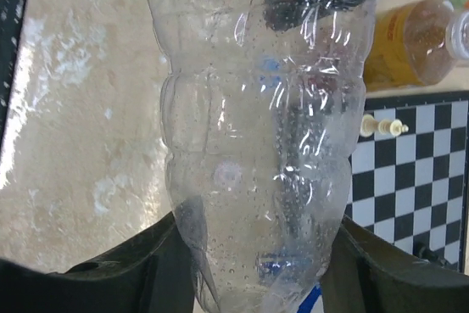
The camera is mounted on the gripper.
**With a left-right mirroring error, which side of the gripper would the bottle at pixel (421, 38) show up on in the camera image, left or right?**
left

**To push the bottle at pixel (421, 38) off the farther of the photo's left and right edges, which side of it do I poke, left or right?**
right

